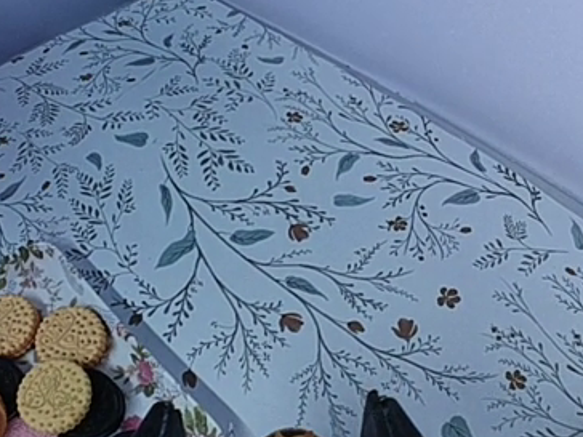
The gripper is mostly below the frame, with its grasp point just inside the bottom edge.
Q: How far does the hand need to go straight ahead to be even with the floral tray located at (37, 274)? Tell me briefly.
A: Approx. 226 mm.
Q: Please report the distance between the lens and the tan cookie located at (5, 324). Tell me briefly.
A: Depth: 317 mm.
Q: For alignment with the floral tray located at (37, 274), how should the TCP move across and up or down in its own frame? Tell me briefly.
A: Go 167 mm left and 151 mm down.
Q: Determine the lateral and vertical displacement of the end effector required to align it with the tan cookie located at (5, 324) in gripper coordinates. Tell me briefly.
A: Move the gripper 174 mm left and 155 mm down.
